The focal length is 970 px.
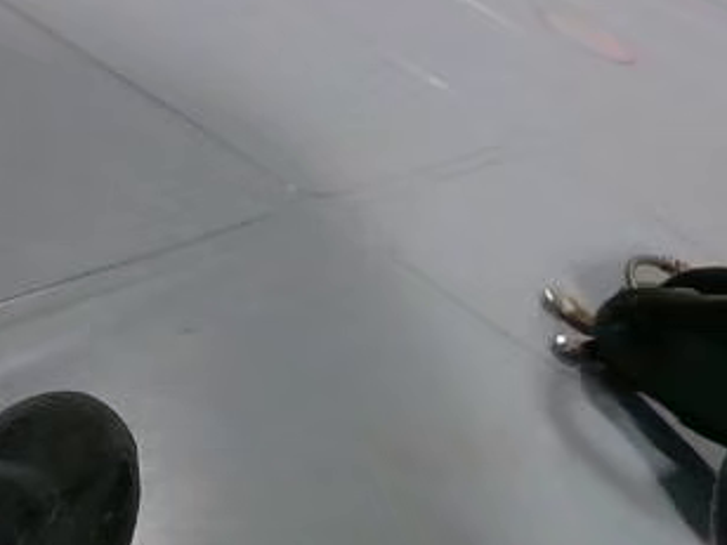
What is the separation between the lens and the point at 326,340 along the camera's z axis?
175 mm

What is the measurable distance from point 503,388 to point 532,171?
0.11 meters

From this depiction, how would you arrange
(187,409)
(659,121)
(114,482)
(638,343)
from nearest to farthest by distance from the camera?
(114,482) → (187,409) → (638,343) → (659,121)

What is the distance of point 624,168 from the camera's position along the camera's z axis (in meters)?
0.32

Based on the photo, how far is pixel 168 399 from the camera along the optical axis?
0.15 meters

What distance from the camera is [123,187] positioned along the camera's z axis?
188 mm

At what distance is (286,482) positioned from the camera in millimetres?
141

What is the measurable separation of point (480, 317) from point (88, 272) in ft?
0.27

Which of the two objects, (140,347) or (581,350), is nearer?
(140,347)

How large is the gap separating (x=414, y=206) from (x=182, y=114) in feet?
0.19

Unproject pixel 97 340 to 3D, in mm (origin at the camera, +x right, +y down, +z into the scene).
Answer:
(-42, 11, 150)

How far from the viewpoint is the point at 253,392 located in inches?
6.08

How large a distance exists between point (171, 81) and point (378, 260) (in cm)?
7.1

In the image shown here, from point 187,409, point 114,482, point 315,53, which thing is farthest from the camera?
point 315,53

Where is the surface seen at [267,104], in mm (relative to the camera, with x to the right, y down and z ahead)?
(-24, -42, 245)

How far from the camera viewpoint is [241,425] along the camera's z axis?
0.15 m

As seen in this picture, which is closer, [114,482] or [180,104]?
[114,482]

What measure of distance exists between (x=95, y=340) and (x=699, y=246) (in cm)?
20.3

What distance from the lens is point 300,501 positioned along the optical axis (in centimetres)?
13.9

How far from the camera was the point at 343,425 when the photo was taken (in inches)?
6.18

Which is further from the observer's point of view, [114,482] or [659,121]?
[659,121]

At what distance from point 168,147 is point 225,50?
63 millimetres

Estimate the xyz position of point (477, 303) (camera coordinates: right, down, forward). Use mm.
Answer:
(25, 7, 208)
